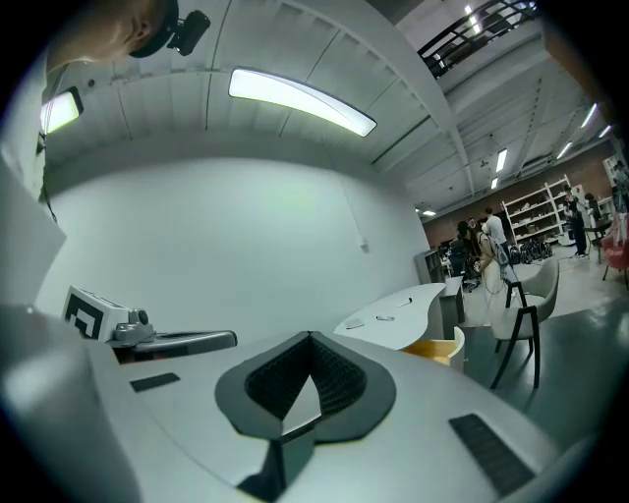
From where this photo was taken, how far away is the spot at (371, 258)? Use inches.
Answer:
About 55.4 in.
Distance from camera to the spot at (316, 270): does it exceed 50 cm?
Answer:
Yes.
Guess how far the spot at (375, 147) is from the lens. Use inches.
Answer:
Looks like 67.2 in.
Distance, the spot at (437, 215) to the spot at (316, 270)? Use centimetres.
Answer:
The distance is about 619.5 cm.
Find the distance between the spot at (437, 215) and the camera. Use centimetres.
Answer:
Approximately 459.8 cm.
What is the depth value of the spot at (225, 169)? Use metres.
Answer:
It's 0.918 m away.
